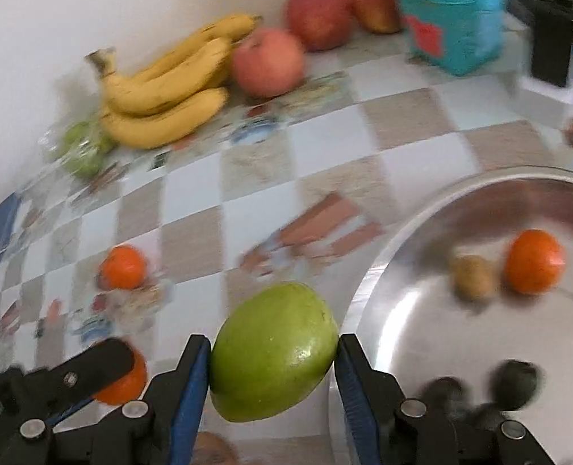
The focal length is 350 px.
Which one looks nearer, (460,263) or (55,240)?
(460,263)

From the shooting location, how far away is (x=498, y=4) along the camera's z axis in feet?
0.669

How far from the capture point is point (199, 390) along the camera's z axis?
0.304 feet

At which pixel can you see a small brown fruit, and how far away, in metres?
[472, 277], 0.169 metres

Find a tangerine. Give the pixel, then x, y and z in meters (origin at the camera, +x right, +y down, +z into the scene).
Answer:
(533, 260), at (0.130, 0.012, 0.149)

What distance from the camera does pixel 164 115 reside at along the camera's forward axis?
13.64 inches

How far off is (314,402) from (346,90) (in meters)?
0.261

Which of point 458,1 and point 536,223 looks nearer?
point 536,223

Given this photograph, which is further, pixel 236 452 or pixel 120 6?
pixel 120 6

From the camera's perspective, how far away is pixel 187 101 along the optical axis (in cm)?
34.0

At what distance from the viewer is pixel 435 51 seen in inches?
10.26

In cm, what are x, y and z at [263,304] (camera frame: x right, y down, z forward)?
(-0.8, 2.4, 11.6)

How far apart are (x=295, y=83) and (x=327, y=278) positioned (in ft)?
0.658

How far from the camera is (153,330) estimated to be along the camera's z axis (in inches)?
10.23

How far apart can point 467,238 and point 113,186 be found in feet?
1.218

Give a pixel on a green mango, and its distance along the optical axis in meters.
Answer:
(274, 351), 0.104 meters

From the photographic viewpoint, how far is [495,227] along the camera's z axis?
0.186 metres

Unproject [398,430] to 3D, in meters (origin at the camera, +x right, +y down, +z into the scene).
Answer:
(0.027, 0.046, 0.069)

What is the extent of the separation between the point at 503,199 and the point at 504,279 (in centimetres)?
4.8

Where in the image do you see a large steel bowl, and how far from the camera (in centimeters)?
(390, 273), 18.5 centimeters

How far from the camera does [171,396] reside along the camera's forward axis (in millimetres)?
78
